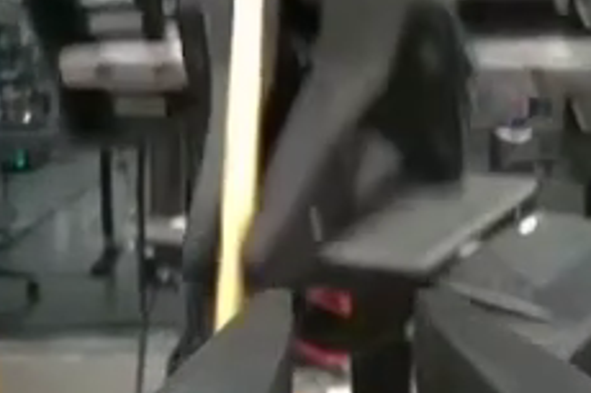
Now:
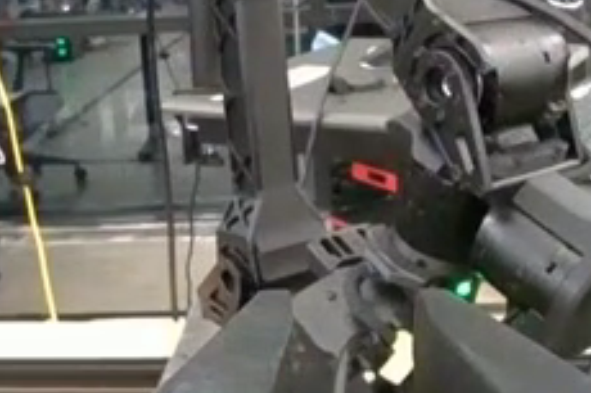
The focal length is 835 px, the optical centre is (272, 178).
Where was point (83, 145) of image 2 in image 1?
[36, 256]
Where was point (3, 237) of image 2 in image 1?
out of view
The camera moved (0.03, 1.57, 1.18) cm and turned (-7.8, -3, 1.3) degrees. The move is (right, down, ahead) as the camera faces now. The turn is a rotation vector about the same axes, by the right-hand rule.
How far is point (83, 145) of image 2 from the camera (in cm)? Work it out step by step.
Match in image 1: (36, 256)
Lens distortion: small
Without the rotation = (36, 256) rotated by (7.8, 3, -1.3) degrees = (84, 147)
Parallax in y = 147 - 145 = 2 px, too small to triangulate
Depth by eye ≈ 380.8 cm
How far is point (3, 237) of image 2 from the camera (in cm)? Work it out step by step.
Match in image 1: out of view, so can't triangulate
Depth by eye ≈ 354.0 cm
